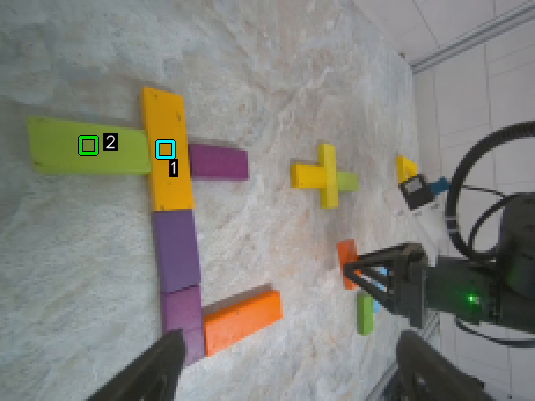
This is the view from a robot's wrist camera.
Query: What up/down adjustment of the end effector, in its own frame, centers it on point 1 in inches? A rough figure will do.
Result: Up by 2 inches
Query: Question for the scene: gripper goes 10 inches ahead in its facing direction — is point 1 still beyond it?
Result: No
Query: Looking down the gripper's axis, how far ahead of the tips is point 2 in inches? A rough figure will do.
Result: Roughly 3 inches
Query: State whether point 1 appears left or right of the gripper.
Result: Left
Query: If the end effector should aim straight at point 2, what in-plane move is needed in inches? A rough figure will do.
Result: Left by 5 inches / up by 2 inches
